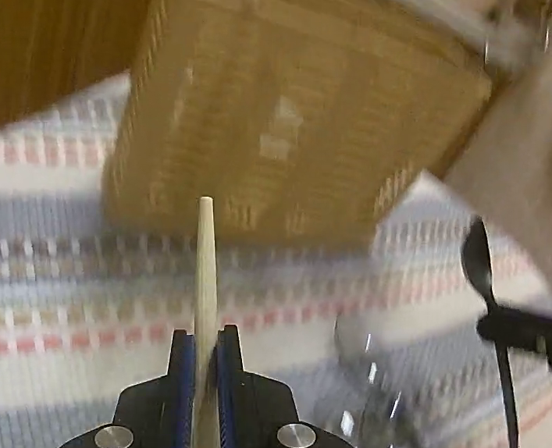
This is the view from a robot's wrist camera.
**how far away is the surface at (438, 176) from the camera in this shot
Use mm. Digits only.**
1315

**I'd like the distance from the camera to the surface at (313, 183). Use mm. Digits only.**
275

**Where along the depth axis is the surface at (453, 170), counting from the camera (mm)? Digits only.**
1285

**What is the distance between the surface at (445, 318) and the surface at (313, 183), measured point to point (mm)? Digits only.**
154

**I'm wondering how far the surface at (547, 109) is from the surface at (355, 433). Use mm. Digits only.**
975

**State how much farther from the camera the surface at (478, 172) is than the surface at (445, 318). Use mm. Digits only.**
826

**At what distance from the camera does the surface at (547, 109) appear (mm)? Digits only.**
939

